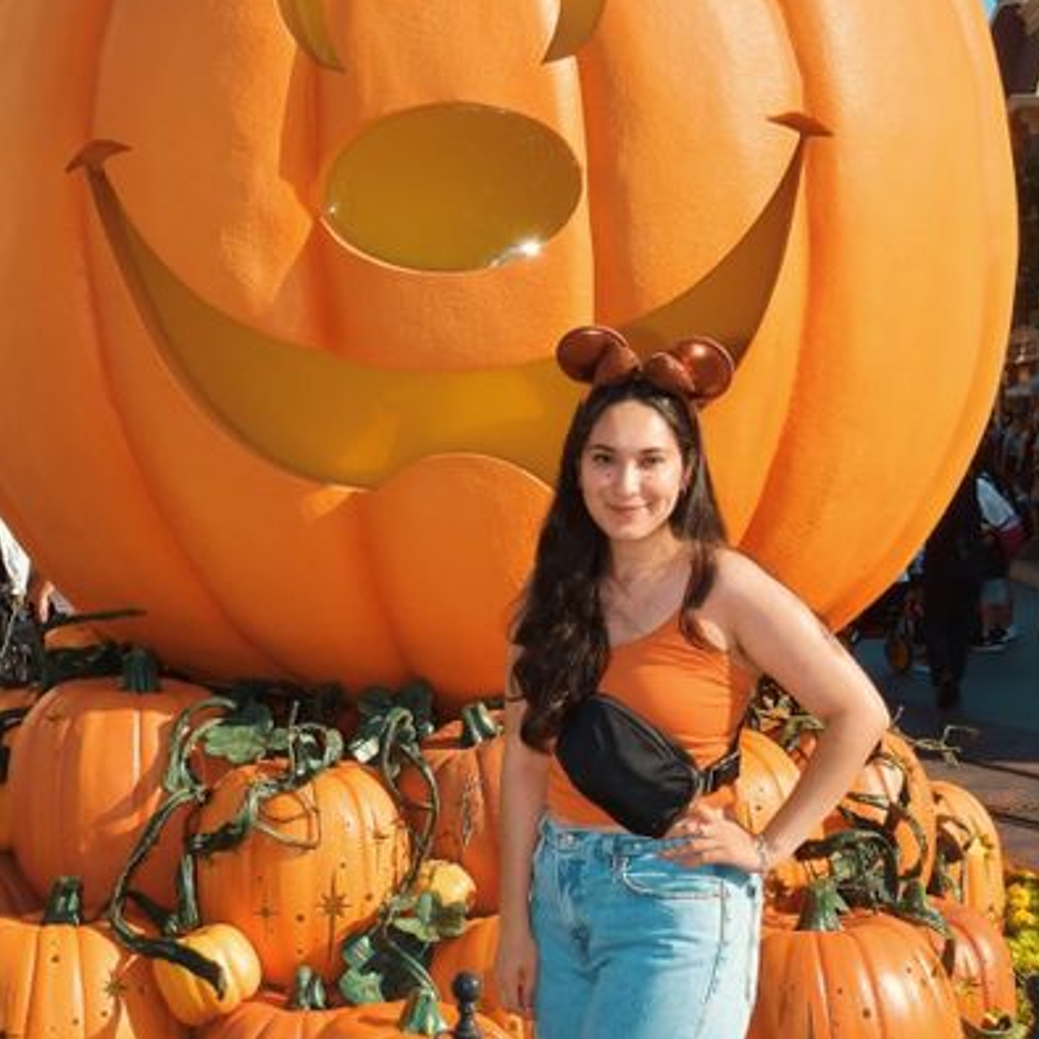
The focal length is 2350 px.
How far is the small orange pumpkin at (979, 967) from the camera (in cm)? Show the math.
Endpoints: (949, 903), (984, 1030)
Real span ≈ 28.2 cm
Apparent span = sqrt((984 - 949)^2 + (1030 - 903)^2) = 132 px
Distance from the camera = focal length * real span / apparent span = 2350 * 28.2 / 132 = 502.0 cm
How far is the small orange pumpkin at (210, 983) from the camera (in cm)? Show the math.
Endpoints: (160, 1000), (250, 941)
Real span ≈ 20.8 cm
Apparent span = sqrt((250 - 160)^2 + (1000 - 941)^2) = 108 px
Distance from the camera = focal length * real span / apparent span = 2350 * 20.8 / 108 = 452.6 cm
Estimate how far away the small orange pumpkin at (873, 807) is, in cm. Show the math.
Endpoints: (896, 730), (896, 880)
Real span ≈ 32.3 cm
Apparent span = 880 - 730 = 150 px
Distance from the camera = focal length * real span / apparent span = 2350 * 32.3 / 150 = 506.0 cm
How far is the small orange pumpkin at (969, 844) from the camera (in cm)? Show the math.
Endpoints: (962, 785), (979, 919)
Real span ≈ 31.0 cm
Apparent span = sqrt((979 - 962)^2 + (919 - 785)^2) = 135 px
Distance from the camera = focal length * real span / apparent span = 2350 * 31.0 / 135 = 539.6 cm
